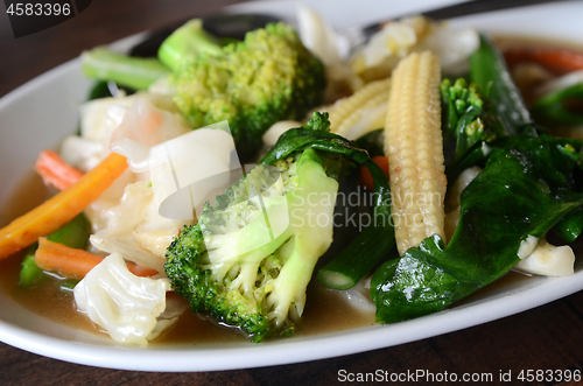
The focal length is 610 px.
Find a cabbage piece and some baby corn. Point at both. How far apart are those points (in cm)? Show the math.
Cabbage piece: at (123, 301), depth: about 18.4 cm
Baby corn: at (415, 149), depth: about 20.1 cm
Gap across the image: about 10.2 cm
Depth gap = 20.1 - 18.4 = 1.7 cm
Straight-line distance = sqrt(gap across the image^2 + depth gap^2) = sqrt(10.2^2 + 1.7^2) = 10.3 cm
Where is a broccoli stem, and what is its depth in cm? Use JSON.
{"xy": [123, 68], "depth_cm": 30.2}
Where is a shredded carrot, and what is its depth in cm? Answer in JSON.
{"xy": [75, 260], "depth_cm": 20.7}
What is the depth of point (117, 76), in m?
0.301
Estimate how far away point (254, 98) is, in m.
0.243
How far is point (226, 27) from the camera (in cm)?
32.6
